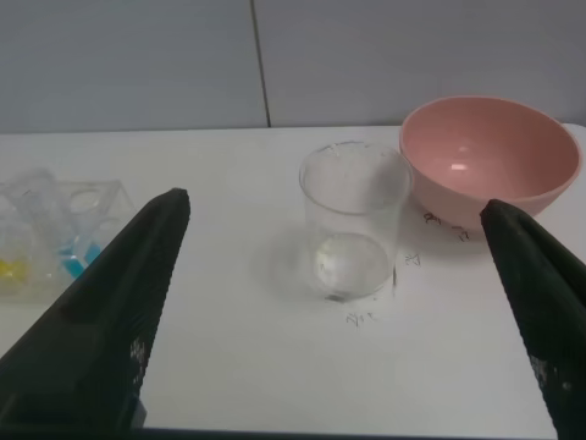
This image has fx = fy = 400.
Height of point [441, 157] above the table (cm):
3
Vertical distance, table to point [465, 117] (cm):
6
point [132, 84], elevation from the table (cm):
7
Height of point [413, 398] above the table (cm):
0
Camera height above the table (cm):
29
